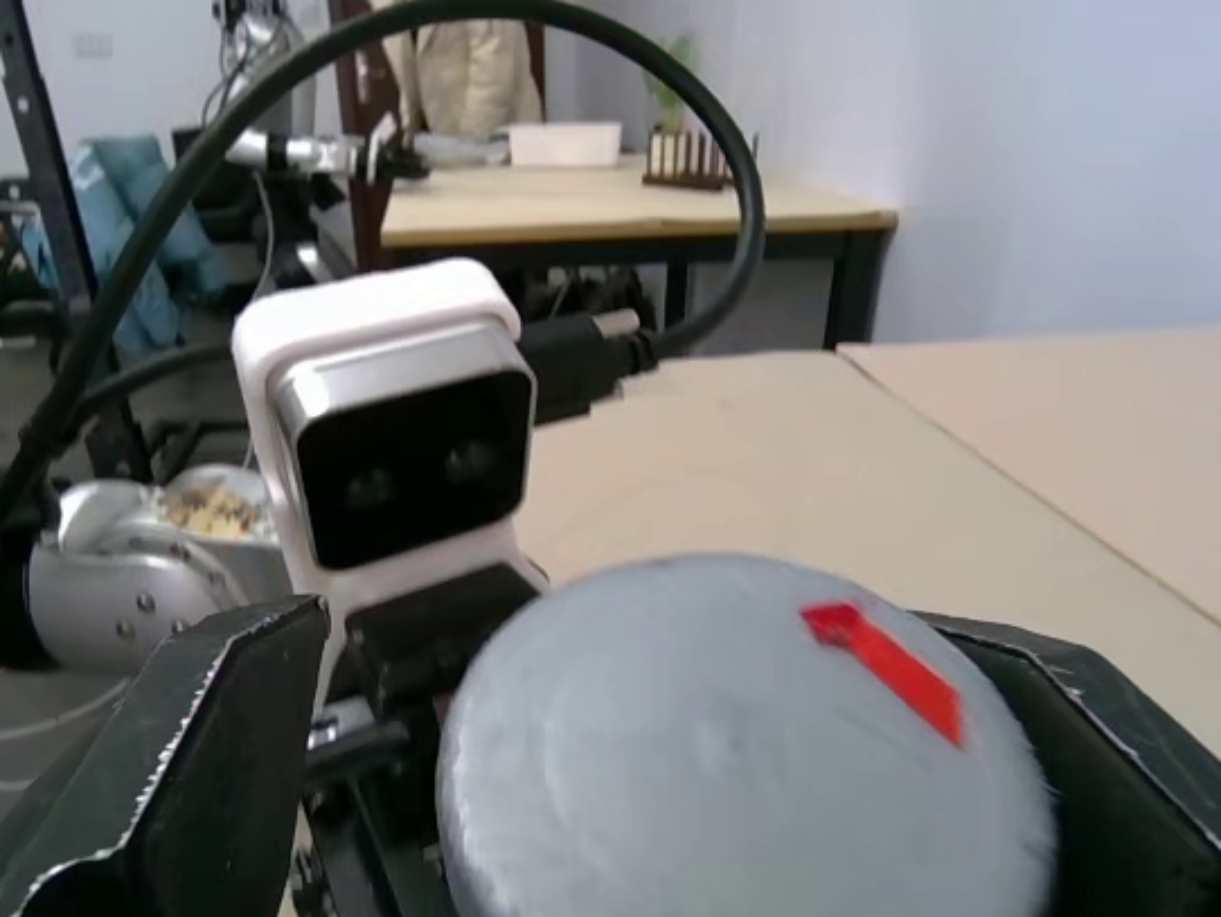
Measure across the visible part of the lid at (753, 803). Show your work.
True span ≈ 4.7 cm
Edges: (454, 710), (1050, 896)
Apparent span = √((1050 − 454)² + (896 − 710)²) = 624 px
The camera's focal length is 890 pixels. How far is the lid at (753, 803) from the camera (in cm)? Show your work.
Depth = focal length × true span / apparent span = 890 × 4.7 / 624 = 6.7 cm
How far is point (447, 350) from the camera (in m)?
0.14
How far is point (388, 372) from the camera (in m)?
0.14
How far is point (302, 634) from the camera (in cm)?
9.0
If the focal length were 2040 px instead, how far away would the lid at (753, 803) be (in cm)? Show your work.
Depth = focal length × true span / apparent span = 2040 × 4.7 / 624 = 15.4 cm
